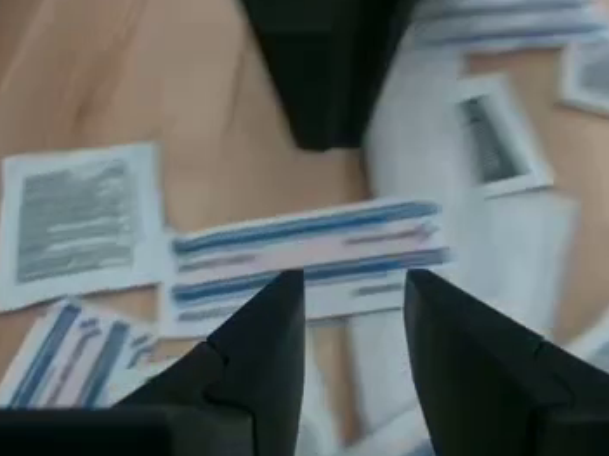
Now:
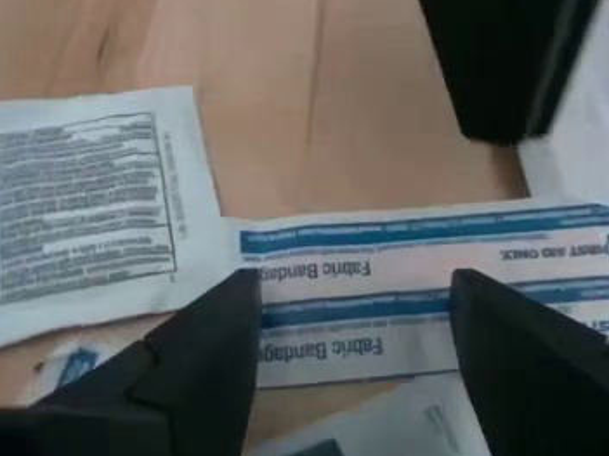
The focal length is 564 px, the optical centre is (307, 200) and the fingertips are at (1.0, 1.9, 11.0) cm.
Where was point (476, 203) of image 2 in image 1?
[330, 207]
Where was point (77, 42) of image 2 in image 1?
[64, 108]
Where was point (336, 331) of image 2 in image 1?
[230, 299]
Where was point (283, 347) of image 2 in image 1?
[196, 310]
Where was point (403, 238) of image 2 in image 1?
[281, 235]
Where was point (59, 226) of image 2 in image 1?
[58, 234]
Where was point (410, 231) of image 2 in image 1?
[286, 230]
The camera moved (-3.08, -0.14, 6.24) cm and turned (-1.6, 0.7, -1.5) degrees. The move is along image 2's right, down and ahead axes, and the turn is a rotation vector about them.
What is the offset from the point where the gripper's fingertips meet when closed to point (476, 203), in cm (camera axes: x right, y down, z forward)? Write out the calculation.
Match in image 1: (330, 207)
Lens distortion: small
Corrected for the turn = (330, 207) rotated by (1.6, -0.7, 1.5) degrees = (323, 192)
Shift in x = 323 - 476 = -153 px
Pixels from centre = 323 - 307 = 16 px
Depth = (focal length * move right - pixels from centre * move ahead) / shift = (564 * (-3.08) - 16 * 6.24) / (-153) = (-1737.12 - 99.84) / (-153) = -1836.96 / (-153) = 12.0 cm
Right of the camera = (x - centre x) * depth / focal length = (476 - 307) * 12.0 / 564 = 3.6 cm
Down from the camera = (y - centre y) * depth / focal length = (203 - 200) * 12.0 / 564 = 0.1 cm
From the fingertips = (right, down, depth) - fingertips = (3.6, 0.1, 12.0) - (1.0, 1.9, 11.0) = (2.6, -1.8, 1.0) cm
Would closing now pinch that exact spot? no
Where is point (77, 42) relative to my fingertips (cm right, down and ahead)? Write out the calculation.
Match in image 1: (64, 108)
Lens distortion: small
Corrected for the turn = (64, 108) rotated by (1.6, -0.7, 1.5) degrees = (57, 85)
Shift in y = 85 - 42 = 43 px
Pixels from centre = 85 - 200 = -115 px
Depth = (focal length * move down - pixels from centre * move ahead) / shift = (564 * (-0.14) - (-115) * 6.24) / 43 = (-78.96 - (-717.6)) / 43 = 638.64 / 43 = 14.9 cm
Right of the camera = (x - centre x) * depth / focal length = (77 - 307) * 14.9 / 564 = -6.1 cm
Down from the camera = (y - centre y) * depth / focal length = (42 - 200) * 14.9 / 564 = -4.2 cm
From the fingertips = (right, down, depth) - fingertips = (-6.1, -4.2, 14.9) - (1.0, 1.9, 11.0) = (-7.1, -6.1, 3.9) cm
Would closing now pinch that exact spot? no
